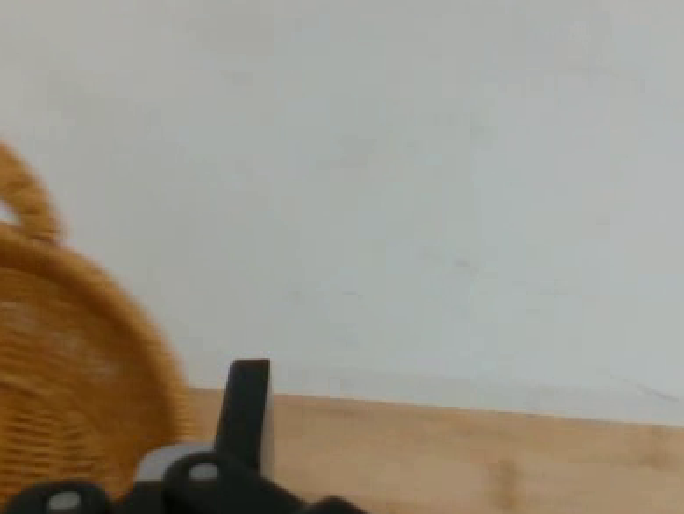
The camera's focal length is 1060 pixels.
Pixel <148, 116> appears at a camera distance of 577 millimeters.
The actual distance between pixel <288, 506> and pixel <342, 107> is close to 462 millimeters.
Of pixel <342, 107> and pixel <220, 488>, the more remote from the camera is pixel <342, 107>.
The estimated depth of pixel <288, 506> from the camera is 127 millimeters.
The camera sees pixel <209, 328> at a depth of 508 millimeters.
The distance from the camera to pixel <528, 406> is 483 millimeters.
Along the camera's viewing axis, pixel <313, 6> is 615 millimeters out.
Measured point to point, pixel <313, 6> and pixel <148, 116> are 118 millimeters apart.
